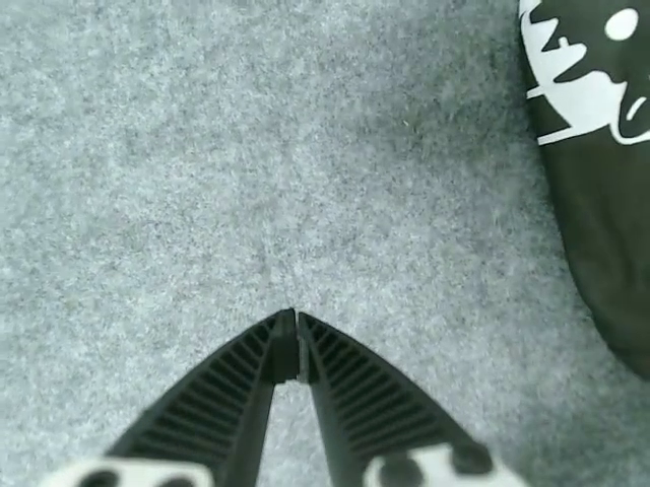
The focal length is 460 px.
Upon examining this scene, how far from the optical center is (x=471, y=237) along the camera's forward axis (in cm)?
21.2

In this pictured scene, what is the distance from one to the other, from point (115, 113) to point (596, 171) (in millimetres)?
220

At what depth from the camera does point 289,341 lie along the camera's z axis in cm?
12.0

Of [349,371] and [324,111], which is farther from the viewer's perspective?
[324,111]

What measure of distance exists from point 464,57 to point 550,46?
0.034 metres

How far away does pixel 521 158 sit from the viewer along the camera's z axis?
20.4cm

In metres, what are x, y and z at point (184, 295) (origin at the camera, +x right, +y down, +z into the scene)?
(-0.071, 0.026, 0.234)

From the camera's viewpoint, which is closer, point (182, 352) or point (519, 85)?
point (519, 85)

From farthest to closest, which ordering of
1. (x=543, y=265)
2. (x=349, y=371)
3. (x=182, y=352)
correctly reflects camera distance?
(x=182, y=352), (x=543, y=265), (x=349, y=371)

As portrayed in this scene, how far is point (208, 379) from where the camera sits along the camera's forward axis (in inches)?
3.93

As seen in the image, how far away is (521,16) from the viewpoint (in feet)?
0.634

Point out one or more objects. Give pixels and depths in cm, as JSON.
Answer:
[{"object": "dark shirt", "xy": [599, 152], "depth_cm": 19.1}]

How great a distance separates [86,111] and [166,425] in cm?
19.2

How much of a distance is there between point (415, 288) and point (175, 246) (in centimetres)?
12.1

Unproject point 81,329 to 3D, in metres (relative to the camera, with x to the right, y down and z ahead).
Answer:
(-0.128, 0.045, 0.244)

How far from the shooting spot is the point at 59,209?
0.234 metres

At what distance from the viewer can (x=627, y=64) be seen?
18.4 centimetres

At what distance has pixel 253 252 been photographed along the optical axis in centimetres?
22.5
